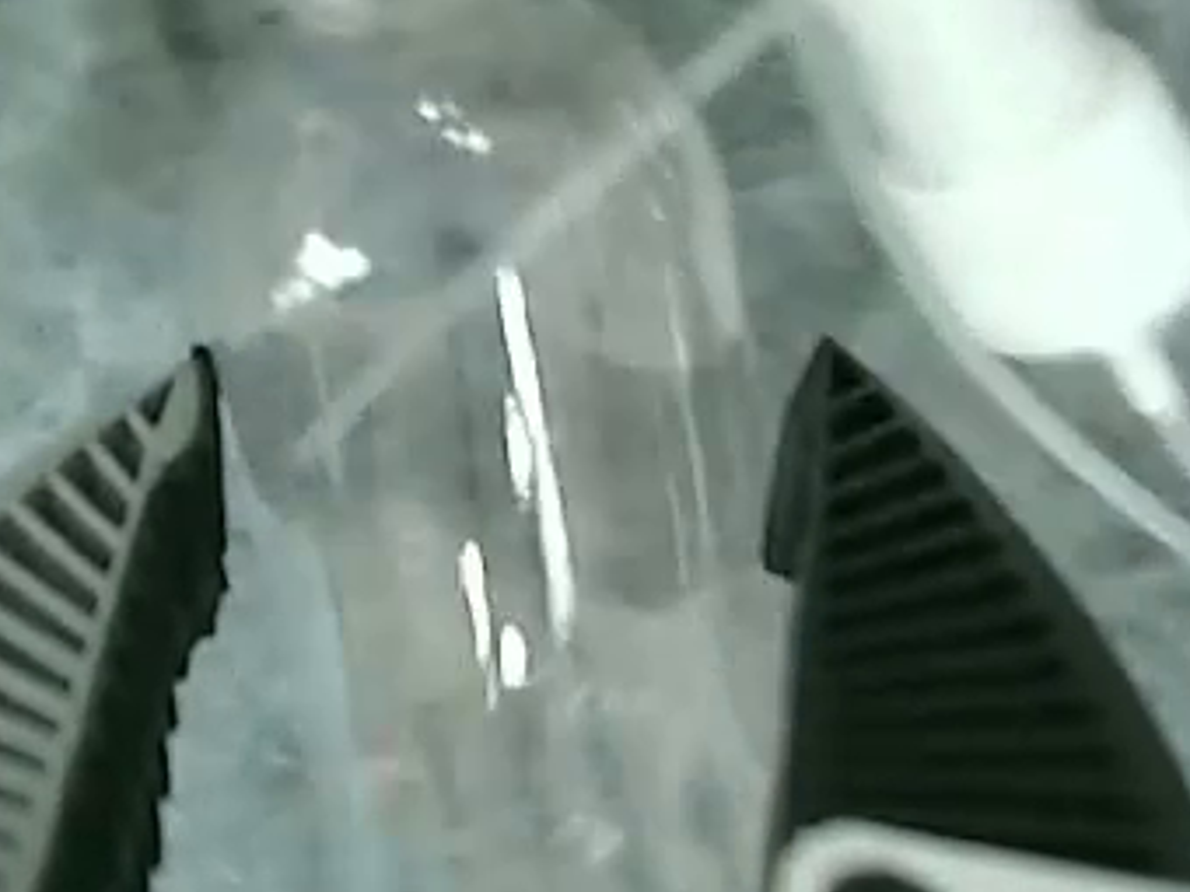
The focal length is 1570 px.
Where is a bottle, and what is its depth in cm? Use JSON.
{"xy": [505, 414], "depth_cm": 14.5}
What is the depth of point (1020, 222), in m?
0.130
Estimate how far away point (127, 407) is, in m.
0.122
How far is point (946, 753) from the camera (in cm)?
8.8
